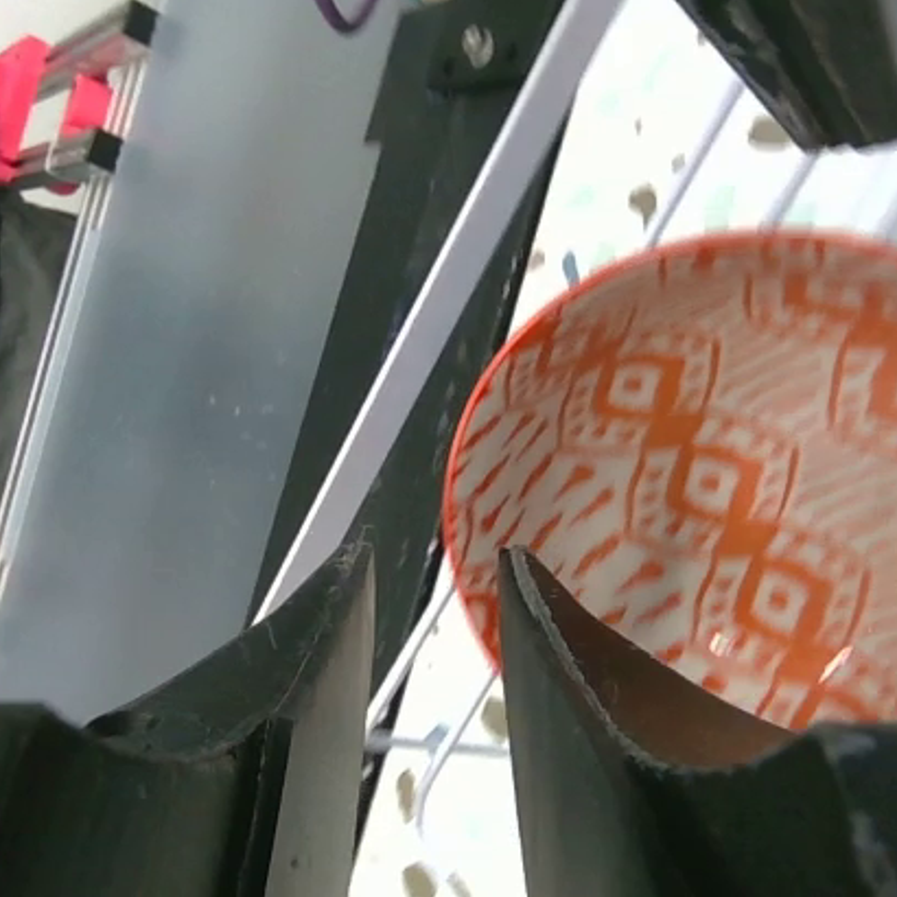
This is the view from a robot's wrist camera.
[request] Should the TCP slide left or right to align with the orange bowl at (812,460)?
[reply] Right.
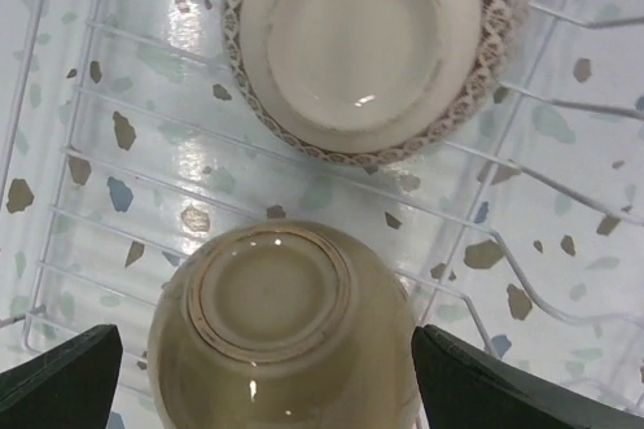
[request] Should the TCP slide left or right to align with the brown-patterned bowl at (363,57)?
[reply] Right.
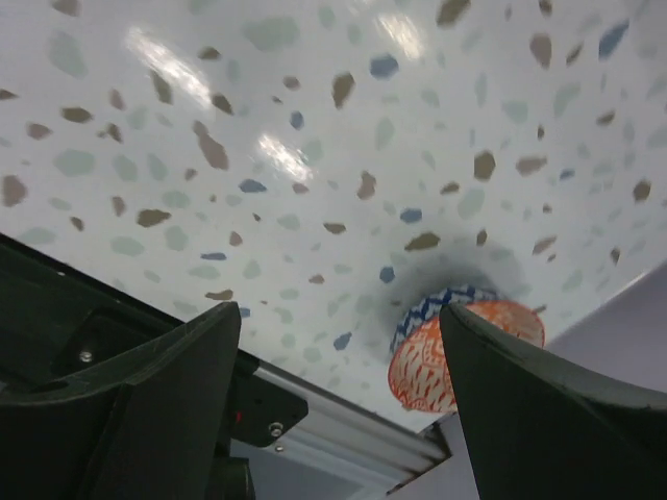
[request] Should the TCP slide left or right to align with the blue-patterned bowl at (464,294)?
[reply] Right.
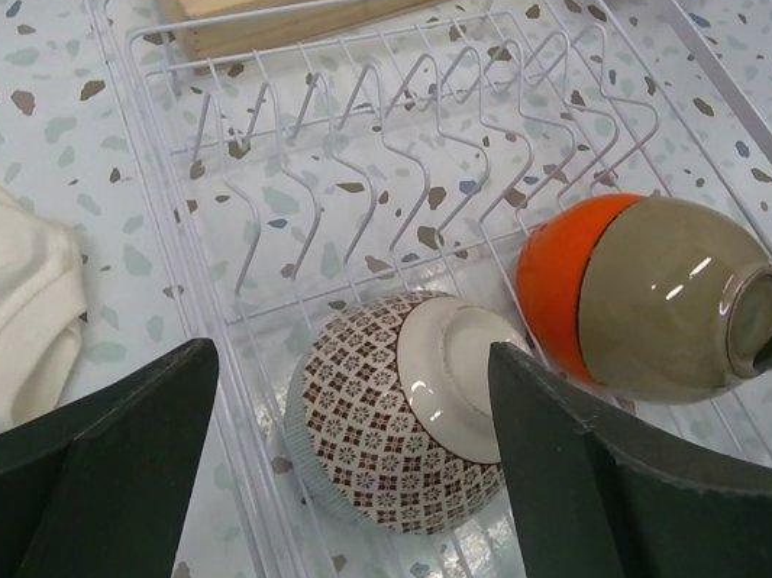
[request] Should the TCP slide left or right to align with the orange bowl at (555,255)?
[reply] Right.
